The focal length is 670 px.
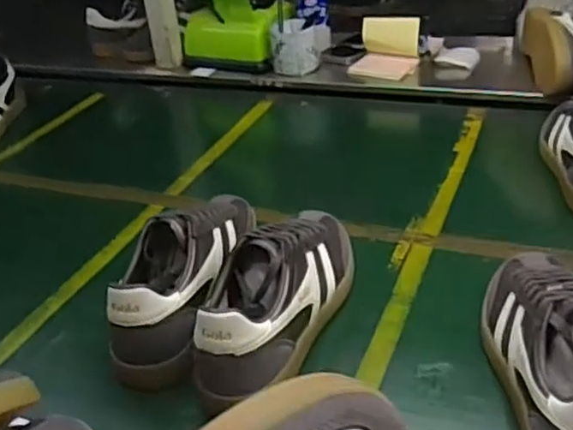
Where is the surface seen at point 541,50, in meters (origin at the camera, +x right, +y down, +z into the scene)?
(0.386, -0.249, 1.004)

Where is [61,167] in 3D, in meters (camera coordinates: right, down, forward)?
(-0.485, -0.102, 1.444)

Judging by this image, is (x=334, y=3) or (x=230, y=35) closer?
(x=230, y=35)

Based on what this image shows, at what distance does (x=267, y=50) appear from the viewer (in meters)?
1.179

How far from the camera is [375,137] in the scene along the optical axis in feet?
4.030

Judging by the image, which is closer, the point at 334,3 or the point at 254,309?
the point at 254,309

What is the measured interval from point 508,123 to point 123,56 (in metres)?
0.822

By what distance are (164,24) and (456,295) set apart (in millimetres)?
813

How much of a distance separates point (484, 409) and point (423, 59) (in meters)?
0.745

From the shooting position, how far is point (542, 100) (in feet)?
3.262

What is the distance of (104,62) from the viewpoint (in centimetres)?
139.1

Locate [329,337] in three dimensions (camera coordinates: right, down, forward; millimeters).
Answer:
(41, 117, 641)

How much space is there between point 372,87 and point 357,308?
0.597 metres

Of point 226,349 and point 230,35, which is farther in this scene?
point 230,35

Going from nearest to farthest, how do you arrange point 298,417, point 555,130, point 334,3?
point 298,417 → point 555,130 → point 334,3

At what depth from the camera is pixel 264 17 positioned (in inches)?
46.24

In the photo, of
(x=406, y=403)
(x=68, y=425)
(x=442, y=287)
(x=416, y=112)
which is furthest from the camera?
(x=416, y=112)

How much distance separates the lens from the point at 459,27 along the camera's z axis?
199.1cm

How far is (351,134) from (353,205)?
0.436ft

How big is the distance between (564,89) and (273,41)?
48.7cm

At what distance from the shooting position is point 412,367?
0.595 metres

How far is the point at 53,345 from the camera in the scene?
2.184 feet

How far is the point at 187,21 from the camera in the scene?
1.289 m
